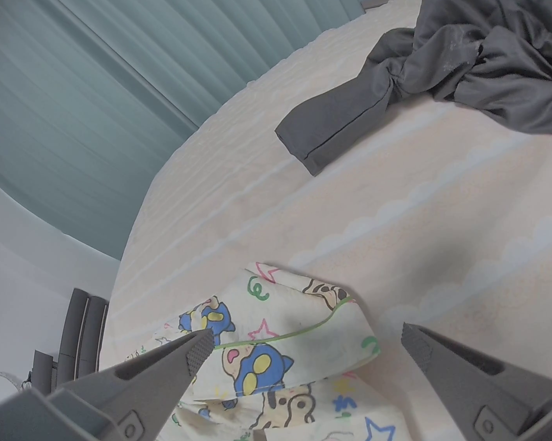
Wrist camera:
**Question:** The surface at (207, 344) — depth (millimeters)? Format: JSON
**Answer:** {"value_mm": 84}

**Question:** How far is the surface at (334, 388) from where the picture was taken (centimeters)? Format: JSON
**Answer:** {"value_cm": 8.5}

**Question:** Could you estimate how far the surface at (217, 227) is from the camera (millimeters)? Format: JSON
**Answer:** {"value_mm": 295}

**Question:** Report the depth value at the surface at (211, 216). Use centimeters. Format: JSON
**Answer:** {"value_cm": 32.7}

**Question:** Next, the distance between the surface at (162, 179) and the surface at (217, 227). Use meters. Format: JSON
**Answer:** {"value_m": 0.767}

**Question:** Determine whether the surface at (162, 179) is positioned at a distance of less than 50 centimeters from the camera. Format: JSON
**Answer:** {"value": false}

